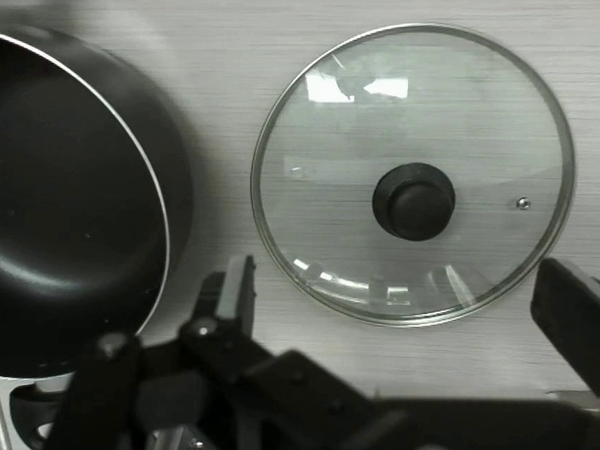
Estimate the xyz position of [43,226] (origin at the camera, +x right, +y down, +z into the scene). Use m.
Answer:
(-0.224, 0.001, 0.447)

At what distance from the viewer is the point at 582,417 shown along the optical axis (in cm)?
9.0

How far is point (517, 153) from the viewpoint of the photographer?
39.3 cm

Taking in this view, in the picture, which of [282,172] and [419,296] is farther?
[419,296]

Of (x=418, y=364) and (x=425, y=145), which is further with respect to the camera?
(x=418, y=364)

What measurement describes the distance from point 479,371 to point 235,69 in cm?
33.8

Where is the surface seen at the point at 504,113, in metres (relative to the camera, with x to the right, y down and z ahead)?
(0.152, -0.083, 0.382)

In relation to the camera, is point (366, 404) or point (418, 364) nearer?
point (366, 404)

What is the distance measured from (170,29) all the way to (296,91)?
102mm

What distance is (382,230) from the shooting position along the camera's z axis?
42.4 cm

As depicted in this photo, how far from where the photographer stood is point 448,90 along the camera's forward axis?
37.8cm

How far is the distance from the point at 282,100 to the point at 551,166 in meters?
0.212

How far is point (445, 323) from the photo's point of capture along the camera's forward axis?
0.456m

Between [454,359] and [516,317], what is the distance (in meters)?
0.067

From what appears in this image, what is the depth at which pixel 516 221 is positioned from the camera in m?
0.414

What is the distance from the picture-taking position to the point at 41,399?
1.241 feet

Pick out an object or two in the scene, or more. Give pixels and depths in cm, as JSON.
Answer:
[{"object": "pot", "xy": [22, 173], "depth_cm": 43.2}, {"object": "knob", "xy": [414, 203], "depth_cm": 35.6}]

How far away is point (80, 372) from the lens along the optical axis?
0.332ft
